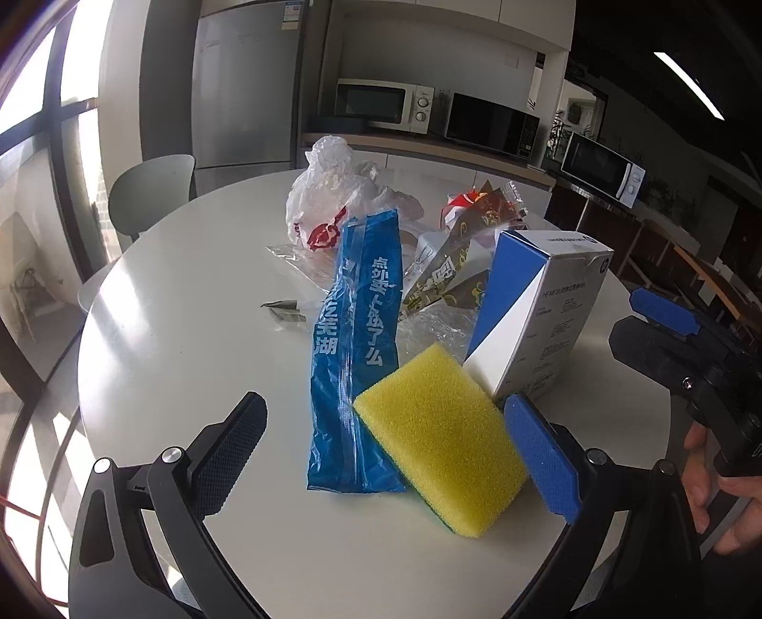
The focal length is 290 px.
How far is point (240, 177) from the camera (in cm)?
107.1
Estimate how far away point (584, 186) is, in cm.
112.4
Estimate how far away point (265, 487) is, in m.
0.13
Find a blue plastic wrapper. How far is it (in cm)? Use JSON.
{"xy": [355, 327], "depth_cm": 16.7}
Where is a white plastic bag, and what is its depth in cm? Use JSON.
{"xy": [332, 192], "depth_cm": 27.3}
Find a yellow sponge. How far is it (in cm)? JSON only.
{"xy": [427, 413], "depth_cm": 13.1}
